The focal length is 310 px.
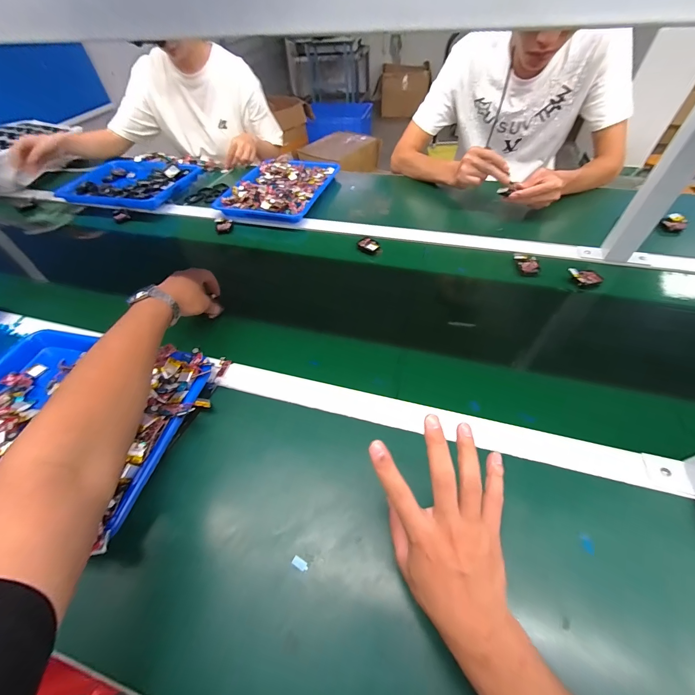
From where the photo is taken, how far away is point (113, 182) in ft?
2.85

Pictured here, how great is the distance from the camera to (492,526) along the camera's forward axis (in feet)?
0.86

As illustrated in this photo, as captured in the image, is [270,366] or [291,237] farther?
[291,237]

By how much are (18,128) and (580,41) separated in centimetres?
148.5

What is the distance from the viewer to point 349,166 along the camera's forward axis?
2.13 m

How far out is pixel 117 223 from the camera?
785mm

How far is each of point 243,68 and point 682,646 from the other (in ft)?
4.62

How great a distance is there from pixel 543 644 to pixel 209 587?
12.51 inches

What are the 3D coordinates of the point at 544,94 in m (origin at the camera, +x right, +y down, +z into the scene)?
(0.469, -0.600, 0.730)

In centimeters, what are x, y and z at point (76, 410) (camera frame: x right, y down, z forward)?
(-23.5, 5.4, 26.8)

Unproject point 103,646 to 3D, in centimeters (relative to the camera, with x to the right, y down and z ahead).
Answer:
(-21.9, 26.9, 27.7)

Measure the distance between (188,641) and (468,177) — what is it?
2.844 feet

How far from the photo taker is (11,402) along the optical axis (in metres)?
0.43

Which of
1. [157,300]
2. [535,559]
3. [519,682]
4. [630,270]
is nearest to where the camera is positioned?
[519,682]

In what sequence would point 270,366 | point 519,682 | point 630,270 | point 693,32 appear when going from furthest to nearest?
point 693,32 > point 630,270 > point 270,366 > point 519,682

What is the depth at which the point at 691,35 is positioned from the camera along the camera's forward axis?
873mm

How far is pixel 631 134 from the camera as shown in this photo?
1075 millimetres

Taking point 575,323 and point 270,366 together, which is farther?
point 575,323

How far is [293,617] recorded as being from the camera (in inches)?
11.56

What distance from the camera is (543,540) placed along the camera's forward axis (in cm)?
31.7

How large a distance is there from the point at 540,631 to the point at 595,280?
534 mm
